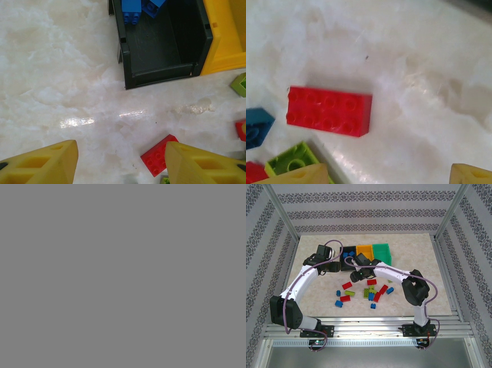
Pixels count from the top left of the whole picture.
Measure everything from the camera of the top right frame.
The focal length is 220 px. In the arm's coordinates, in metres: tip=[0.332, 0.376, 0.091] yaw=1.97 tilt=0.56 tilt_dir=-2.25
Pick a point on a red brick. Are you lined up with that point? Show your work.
Red brick: at (329, 111)
Spot straight below the gripper: (418, 141)
Offset right in the image ≈ -0.063 m
Offset up in the image ≈ 0.023 m
Image right, in the arm's axes = (cos(yaw), sin(yaw)) = (cos(1.97), sin(1.97)) = (-0.389, 0.921)
Image up, in the arm's axes = (-sin(yaw), cos(yaw)) = (-0.921, -0.389)
Move = offset right × image right + offset up × image up = -0.063 × (-0.389, 0.921) + 0.023 × (-0.921, -0.389) = (0.003, -0.067) m
Goal = tip + move = (0.332, 0.376) + (0.003, -0.067) = (0.335, 0.309) m
Length of the move = √(0.003² + (-0.067)²) = 0.067 m
Lined up (within 0.02 m)? 0.067 ≥ 0.02, so no
